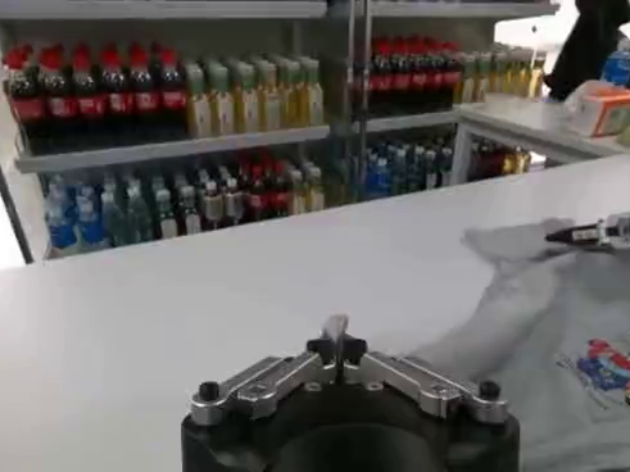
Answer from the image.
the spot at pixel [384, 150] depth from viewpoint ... 161 cm
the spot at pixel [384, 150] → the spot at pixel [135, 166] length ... 89 cm
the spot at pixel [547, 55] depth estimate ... 171 cm
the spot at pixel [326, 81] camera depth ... 136 cm
